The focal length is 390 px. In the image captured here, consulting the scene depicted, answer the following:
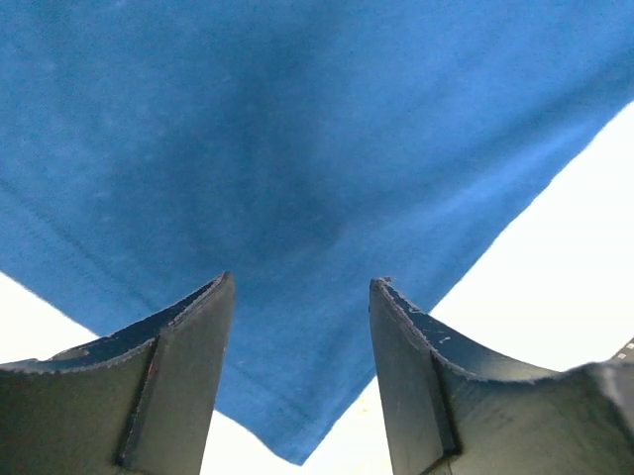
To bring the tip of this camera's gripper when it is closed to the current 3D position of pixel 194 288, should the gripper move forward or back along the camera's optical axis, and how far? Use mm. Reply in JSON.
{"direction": "forward", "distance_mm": 22}

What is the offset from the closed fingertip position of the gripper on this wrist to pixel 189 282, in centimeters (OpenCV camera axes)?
(-4.9, 0.1, 2.1)

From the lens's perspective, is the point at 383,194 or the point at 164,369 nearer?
the point at 164,369

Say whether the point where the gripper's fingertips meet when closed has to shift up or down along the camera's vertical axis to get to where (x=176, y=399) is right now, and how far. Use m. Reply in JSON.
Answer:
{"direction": "down", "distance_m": 0.021}

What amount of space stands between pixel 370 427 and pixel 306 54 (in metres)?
0.209

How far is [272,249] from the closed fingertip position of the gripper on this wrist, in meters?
0.034

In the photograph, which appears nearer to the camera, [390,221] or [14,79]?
[14,79]

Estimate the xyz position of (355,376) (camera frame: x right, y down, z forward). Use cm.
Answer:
(2.2, 7.7, 21.9)

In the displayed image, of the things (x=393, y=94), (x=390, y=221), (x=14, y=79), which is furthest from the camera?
(x=390, y=221)

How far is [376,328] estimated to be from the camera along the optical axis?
0.134 metres

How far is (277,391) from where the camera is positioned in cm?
20.5

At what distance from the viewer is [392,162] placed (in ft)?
0.605

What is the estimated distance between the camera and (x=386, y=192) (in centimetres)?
18.8

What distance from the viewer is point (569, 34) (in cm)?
19.4

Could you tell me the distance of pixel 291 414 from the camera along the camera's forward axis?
0.212 meters

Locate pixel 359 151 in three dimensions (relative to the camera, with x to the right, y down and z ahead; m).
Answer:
(0.020, -0.040, 0.177)

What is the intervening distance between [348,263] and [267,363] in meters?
0.065

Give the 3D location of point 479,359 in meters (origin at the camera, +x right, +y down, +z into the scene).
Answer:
(0.032, 0.023, 0.075)

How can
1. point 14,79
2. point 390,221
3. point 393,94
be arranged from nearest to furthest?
point 14,79 → point 393,94 → point 390,221

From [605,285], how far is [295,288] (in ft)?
0.750

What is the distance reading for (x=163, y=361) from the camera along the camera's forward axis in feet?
0.277

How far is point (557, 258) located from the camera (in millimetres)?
244

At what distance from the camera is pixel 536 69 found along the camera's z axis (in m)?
0.195

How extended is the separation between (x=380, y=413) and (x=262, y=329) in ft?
0.334

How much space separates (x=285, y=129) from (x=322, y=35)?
0.040 meters

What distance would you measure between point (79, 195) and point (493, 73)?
7.58 inches

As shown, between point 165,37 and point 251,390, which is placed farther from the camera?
point 251,390
